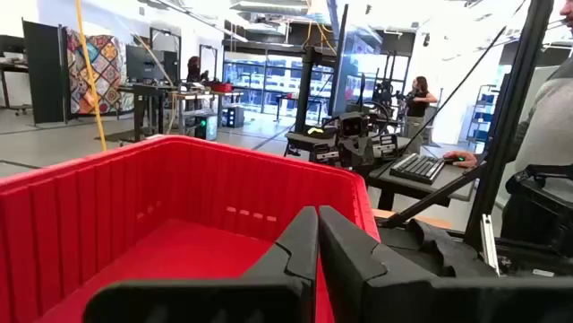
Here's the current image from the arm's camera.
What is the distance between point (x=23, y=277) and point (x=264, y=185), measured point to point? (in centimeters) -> Estimated: 41.2 cm.
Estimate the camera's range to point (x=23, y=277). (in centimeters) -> Around 32.7 cm.
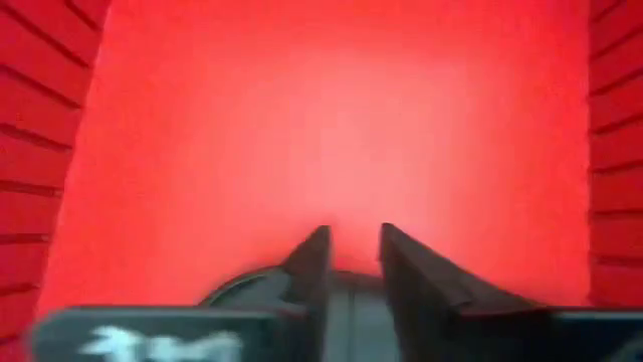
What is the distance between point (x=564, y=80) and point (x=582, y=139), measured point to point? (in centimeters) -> Estimated: 4.8 cm.
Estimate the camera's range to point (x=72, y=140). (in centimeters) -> Around 22.8 cm.
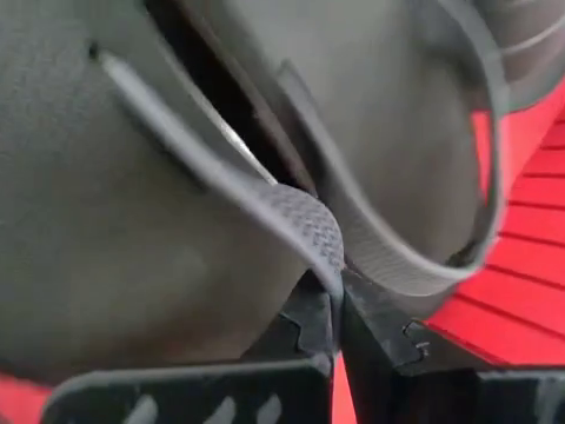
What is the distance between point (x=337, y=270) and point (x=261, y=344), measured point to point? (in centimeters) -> Estimated: 3.9 cm.
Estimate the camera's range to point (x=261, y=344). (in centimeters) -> Around 6.5 cm.
